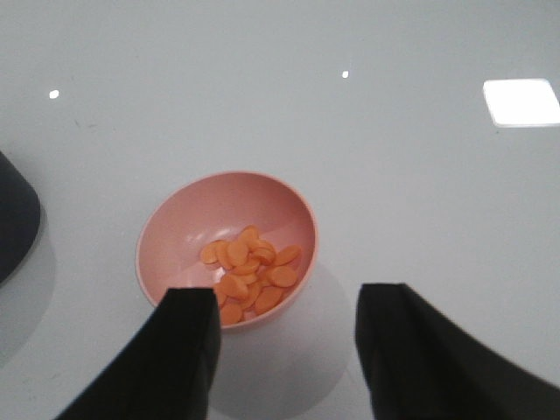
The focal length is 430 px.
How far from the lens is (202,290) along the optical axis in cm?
11.5

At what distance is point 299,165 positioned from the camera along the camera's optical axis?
1.451ft

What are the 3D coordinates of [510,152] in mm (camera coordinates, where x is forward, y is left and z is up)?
(431, -227, 48)

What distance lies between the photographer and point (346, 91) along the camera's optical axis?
511 mm

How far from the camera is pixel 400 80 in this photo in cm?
51.4

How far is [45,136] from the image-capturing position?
20.36 inches

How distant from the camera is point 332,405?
300 mm

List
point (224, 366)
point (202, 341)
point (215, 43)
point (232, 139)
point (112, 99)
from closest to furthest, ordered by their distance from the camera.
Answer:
point (202, 341)
point (224, 366)
point (232, 139)
point (112, 99)
point (215, 43)

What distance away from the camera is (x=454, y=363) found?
0.272ft

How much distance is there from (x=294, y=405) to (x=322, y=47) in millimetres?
443

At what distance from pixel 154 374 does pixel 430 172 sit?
384 mm

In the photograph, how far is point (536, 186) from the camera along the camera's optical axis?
15.84 inches

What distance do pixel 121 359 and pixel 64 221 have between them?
0.390 meters

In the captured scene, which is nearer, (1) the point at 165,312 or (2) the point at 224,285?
(1) the point at 165,312

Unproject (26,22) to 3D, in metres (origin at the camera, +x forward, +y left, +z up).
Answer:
(0.696, 0.414, 0.288)

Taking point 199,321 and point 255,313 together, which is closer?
point 199,321

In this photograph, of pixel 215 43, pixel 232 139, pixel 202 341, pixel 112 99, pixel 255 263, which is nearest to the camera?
pixel 202 341

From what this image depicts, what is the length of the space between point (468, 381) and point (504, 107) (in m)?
0.462

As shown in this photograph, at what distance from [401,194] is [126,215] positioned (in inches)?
10.57

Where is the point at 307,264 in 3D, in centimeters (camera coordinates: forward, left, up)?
(32.5, -1.8, -4.9)

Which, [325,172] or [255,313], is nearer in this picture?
[255,313]

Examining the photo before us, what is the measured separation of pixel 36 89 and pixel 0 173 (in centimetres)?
26.3

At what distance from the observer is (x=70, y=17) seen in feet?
2.269
